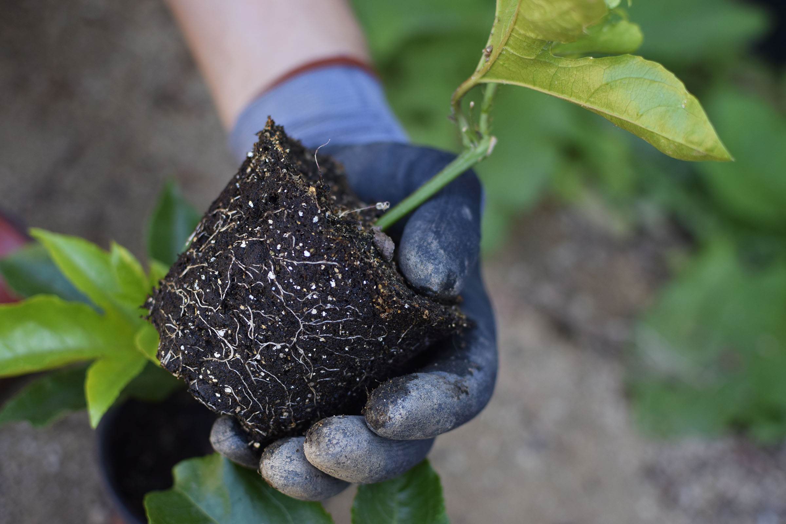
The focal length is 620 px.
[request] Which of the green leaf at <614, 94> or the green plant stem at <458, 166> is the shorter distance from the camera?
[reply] The green leaf.
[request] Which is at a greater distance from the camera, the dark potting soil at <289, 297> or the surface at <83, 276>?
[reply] The surface at <83, 276>.
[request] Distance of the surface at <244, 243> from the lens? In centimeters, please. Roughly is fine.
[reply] 22 centimeters.
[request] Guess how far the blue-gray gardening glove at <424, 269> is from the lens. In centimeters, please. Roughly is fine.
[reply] 22 centimeters.
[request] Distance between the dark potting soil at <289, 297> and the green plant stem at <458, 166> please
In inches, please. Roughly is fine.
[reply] 3 inches.
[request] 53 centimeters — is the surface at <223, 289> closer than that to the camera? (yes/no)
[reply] Yes.
